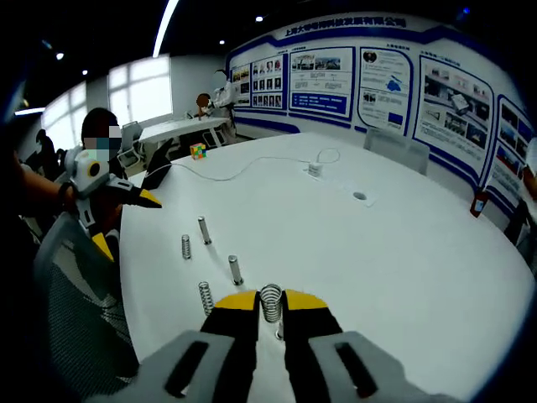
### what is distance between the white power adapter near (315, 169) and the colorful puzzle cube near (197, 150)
49.5 cm

